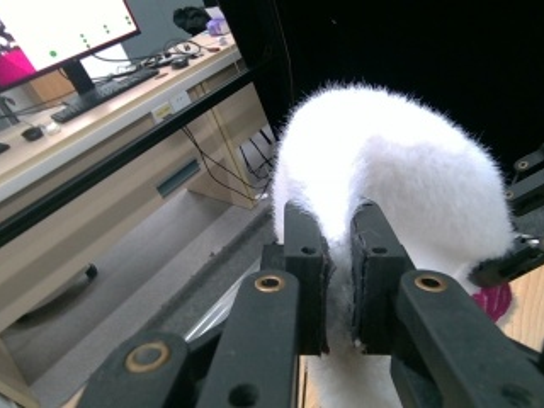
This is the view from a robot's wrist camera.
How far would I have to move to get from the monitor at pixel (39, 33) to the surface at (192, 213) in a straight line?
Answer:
The straight-line distance between the monitor at pixel (39, 33) and the surface at (192, 213) is 0.99 m.
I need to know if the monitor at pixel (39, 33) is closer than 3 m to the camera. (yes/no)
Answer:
yes
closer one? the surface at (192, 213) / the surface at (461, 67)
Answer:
In the depth comparison of the surface at (192, 213) and the surface at (461, 67), the closer one is the surface at (461, 67).
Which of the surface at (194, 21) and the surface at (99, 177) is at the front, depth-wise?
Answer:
Out of the surface at (194, 21) and the surface at (99, 177), closest to the camera is the surface at (99, 177).
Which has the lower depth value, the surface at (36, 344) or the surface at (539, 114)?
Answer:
When the surface at (36, 344) and the surface at (539, 114) are compared by distance to the camera, the closer is the surface at (539, 114).
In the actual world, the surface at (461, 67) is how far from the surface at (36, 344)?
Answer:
Straight-line distance, the surface at (461, 67) to the surface at (36, 344): 1.86 m.
